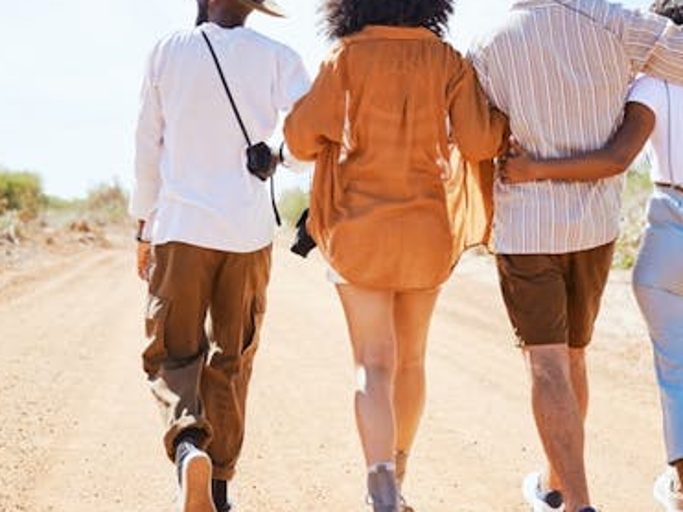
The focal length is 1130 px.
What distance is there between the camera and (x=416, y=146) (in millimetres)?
4390

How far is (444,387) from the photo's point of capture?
313 inches

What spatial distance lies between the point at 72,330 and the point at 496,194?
6865 millimetres

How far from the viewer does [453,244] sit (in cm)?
464

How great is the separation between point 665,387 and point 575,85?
3.89 ft

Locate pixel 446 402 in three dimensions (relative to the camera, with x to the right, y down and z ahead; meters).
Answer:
(0.68, 0.95, 7.45)

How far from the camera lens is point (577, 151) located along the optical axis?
442 cm

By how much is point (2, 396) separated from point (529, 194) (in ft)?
14.2

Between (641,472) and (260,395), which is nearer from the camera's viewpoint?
(641,472)

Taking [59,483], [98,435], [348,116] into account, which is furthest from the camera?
[98,435]

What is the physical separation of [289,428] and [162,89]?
2.63m

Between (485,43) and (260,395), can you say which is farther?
(260,395)

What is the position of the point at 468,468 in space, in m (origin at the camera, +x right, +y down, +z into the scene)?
(0.64, 1.08, 5.80)

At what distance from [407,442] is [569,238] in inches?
44.9

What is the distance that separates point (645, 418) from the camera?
23.2 ft

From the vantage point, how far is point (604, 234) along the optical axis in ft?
14.8

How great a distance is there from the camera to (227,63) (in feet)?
15.3

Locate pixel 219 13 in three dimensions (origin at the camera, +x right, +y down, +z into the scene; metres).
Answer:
(-0.52, -1.04, 4.81)

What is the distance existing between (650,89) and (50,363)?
5.73 metres

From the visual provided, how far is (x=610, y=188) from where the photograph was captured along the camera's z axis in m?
4.52

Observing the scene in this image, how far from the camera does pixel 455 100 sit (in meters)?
4.39

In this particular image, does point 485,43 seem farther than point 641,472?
No

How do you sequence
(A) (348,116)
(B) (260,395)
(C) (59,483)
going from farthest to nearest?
1. (B) (260,395)
2. (C) (59,483)
3. (A) (348,116)
